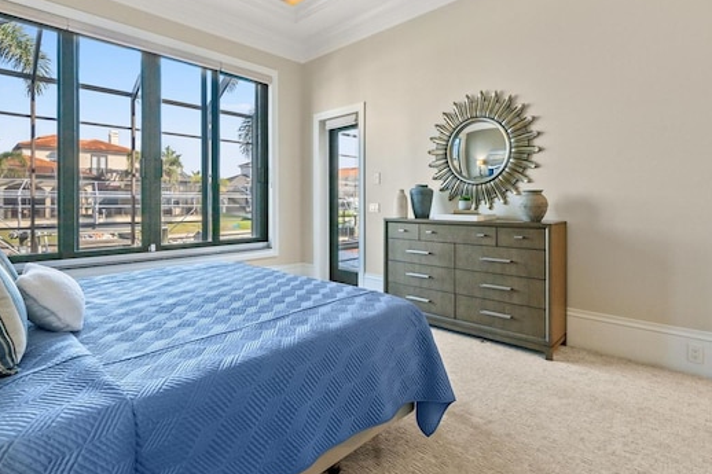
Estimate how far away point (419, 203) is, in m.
3.46
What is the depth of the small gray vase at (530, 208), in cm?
275.2
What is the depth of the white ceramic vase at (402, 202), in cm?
373.4
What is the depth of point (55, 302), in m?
1.34
